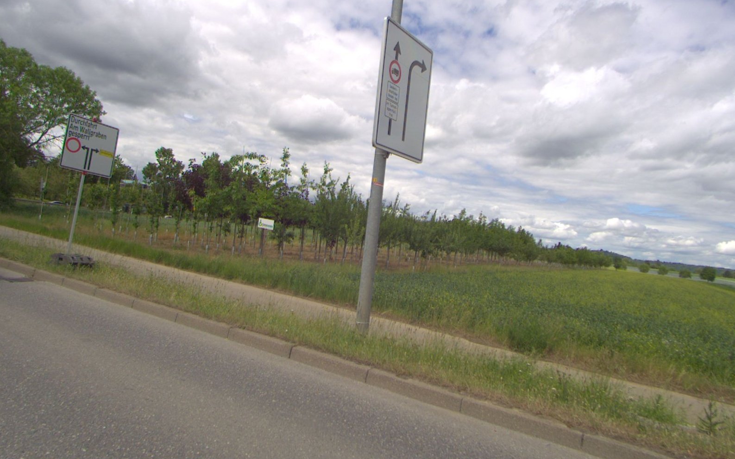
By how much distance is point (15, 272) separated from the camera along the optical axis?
840cm

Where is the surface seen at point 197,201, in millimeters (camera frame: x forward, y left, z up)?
(24365, 9216, 1447)

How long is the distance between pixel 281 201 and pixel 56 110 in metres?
23.4

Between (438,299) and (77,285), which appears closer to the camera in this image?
(77,285)

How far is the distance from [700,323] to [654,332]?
5.62 m

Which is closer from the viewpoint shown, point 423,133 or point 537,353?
point 423,133

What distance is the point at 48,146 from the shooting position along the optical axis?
125 feet

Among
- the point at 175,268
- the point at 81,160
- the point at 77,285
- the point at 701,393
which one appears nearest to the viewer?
the point at 77,285

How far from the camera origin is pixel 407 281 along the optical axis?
20.7m

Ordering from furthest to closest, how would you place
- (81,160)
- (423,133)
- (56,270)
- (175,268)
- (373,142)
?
(175,268) → (81,160) → (56,270) → (423,133) → (373,142)

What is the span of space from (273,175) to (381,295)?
14215mm

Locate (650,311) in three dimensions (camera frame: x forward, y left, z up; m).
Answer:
(18.13, -10.95, -3.06)

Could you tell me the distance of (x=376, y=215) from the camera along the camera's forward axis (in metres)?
30.8

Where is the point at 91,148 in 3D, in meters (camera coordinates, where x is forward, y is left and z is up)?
(8.75, 5.40, 1.52)

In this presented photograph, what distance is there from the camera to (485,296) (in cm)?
1706

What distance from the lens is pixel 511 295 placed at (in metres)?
18.6

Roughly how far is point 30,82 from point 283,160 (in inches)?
820

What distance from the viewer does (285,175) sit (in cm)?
2525

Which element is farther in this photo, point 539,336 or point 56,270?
point 539,336

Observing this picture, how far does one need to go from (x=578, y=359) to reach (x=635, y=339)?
4.99ft

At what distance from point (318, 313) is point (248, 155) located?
1322 centimetres

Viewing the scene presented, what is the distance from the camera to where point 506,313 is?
1299cm

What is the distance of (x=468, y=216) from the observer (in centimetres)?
5806
